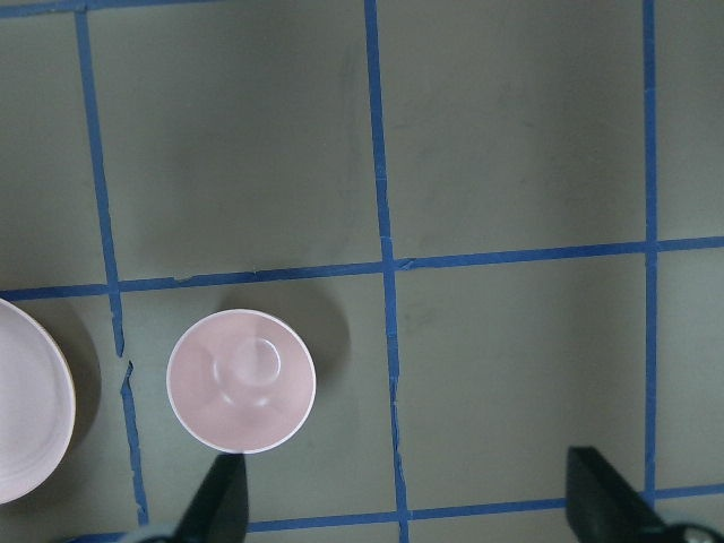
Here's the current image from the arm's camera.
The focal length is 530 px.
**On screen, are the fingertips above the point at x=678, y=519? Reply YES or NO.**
YES.

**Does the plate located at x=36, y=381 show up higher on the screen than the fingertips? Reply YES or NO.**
YES.

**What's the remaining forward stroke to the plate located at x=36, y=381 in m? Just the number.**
0.297

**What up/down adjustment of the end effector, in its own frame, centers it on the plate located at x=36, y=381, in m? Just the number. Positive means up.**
-0.071

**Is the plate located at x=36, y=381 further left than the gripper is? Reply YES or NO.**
YES.

